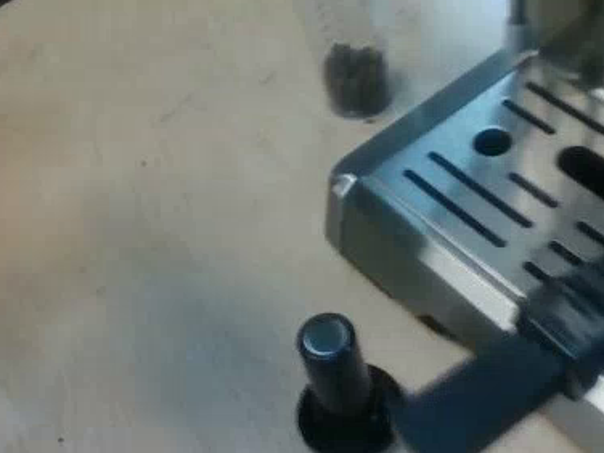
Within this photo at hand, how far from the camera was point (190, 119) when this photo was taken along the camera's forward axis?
1.983 ft

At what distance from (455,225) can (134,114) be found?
0.26m

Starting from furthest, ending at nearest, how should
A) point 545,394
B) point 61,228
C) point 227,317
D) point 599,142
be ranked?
1. point 61,228
2. point 227,317
3. point 599,142
4. point 545,394

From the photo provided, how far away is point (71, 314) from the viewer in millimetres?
521

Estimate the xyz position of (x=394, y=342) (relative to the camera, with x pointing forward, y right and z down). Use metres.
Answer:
(0.466, 0.044, 0.056)

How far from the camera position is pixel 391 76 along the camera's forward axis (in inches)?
23.36

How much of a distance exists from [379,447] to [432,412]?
16.5 cm

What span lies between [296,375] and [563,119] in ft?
0.57

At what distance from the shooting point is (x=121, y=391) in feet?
1.58

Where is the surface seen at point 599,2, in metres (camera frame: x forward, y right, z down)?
(0.437, 0.130, -0.098)

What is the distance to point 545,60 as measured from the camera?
1.607 feet

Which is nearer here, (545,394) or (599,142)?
(545,394)

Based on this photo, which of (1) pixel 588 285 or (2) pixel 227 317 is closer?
(1) pixel 588 285

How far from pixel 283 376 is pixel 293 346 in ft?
0.06

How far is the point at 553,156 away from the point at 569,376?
0.20 metres

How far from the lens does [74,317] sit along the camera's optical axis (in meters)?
0.52

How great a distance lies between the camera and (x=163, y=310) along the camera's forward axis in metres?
0.51

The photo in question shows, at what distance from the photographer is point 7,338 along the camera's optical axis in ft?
1.70

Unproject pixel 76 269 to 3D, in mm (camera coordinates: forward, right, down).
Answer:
(542, -124, 24)

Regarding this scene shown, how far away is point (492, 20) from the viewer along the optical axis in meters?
0.61

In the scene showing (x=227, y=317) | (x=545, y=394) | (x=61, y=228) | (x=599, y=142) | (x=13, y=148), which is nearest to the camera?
(x=545, y=394)

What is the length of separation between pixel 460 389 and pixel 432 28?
38.8 centimetres

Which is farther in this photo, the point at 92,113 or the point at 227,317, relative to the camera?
the point at 92,113
